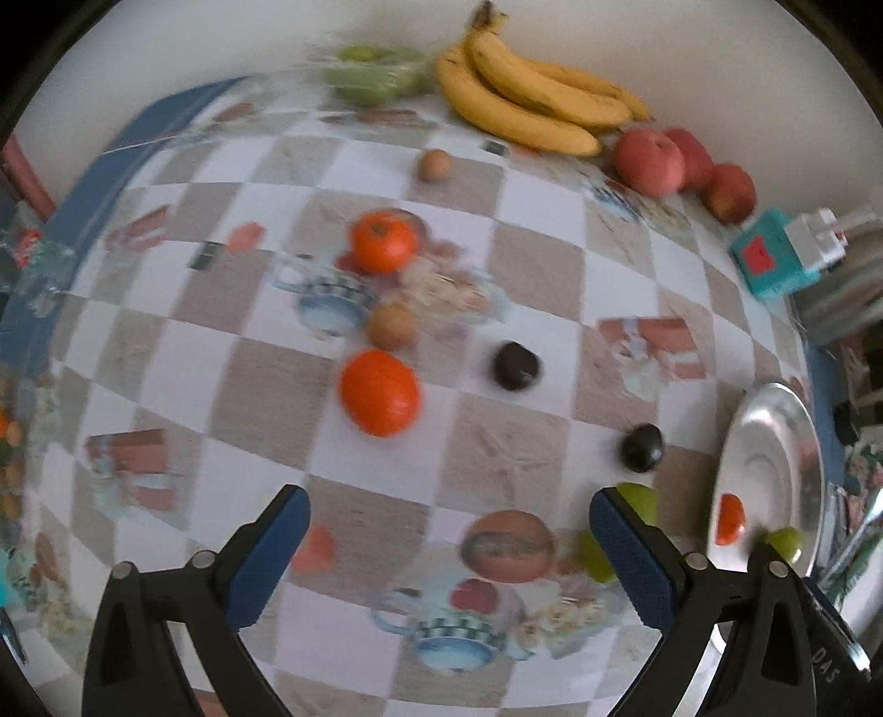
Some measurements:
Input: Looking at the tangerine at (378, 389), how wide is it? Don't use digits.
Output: thirty-nine millimetres
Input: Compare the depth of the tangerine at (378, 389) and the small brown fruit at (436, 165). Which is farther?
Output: the small brown fruit
